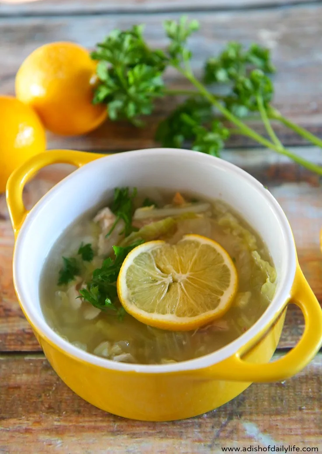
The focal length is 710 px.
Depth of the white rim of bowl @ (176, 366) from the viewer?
27.9 cm from the camera.

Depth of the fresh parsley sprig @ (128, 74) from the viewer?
41.7 cm from the camera.

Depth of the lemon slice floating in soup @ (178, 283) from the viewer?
34.0 cm from the camera.

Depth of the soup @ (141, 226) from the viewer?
37.5 cm from the camera.

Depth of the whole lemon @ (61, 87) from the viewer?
41.7 cm from the camera.

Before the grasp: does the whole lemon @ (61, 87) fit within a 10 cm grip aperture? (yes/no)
yes

